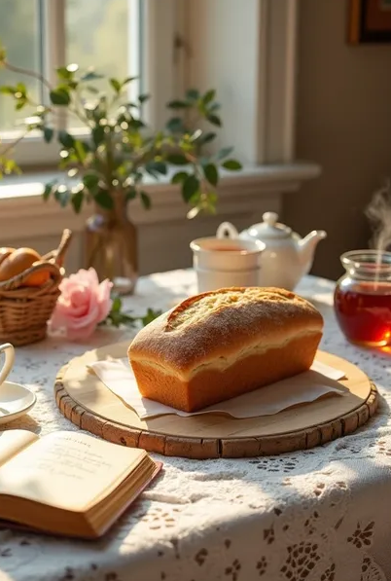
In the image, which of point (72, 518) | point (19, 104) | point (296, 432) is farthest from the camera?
point (19, 104)

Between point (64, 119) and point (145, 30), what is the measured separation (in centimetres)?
35

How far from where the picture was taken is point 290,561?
1.01 m

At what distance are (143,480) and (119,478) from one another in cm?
4

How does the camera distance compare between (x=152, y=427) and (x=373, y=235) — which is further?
(x=373, y=235)

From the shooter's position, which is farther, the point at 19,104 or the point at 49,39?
the point at 49,39

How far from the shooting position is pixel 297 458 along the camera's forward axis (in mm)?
1117

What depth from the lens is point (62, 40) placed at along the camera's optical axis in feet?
7.91

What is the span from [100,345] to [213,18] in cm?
136

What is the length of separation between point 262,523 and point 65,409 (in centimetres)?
34

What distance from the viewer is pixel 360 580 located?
107cm

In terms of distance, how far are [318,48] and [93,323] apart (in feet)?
4.73

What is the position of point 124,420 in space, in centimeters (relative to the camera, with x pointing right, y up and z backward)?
(-8, -16, -116)

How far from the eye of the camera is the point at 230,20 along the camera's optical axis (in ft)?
8.41

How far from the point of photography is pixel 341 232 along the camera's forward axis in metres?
2.90

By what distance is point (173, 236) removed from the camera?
251 centimetres

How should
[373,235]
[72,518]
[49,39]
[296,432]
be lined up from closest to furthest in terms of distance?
[72,518], [296,432], [49,39], [373,235]

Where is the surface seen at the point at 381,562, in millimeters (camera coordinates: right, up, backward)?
(207, -302, -1089)

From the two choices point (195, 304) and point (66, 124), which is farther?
point (66, 124)

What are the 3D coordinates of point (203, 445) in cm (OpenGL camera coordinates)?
(1, -18, -111)

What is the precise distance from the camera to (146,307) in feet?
5.76

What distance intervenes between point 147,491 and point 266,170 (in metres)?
1.62

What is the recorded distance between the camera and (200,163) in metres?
1.90
